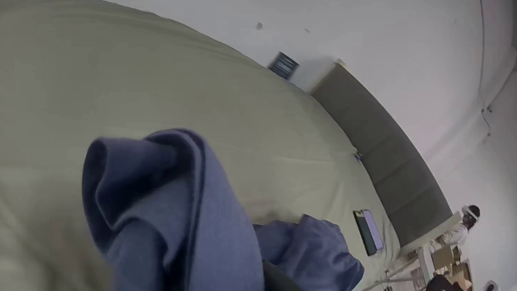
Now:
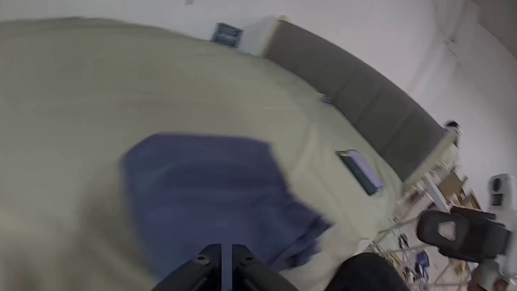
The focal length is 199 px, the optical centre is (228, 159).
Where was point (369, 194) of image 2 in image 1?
[369, 254]
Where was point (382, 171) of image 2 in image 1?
[386, 234]
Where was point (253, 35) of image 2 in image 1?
[307, 72]
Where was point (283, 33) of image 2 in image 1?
[336, 77]
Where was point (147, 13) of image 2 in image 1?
[216, 25]
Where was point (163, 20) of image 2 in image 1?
[229, 36]
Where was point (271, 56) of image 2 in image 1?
[318, 96]
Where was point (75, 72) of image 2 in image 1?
[160, 95]
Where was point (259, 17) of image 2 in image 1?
[317, 55]
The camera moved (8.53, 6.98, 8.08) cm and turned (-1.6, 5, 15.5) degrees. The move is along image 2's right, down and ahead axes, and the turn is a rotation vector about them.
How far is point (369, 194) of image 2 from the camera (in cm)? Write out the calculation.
Same point in image 1: (369, 254)
Lens distortion: too large to triangulate
Depth by eye ~ 45.1 cm
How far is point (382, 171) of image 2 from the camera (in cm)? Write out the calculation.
Same point in image 1: (386, 234)
Lens distortion: too large to triangulate
Depth by eye ~ 58.8 cm
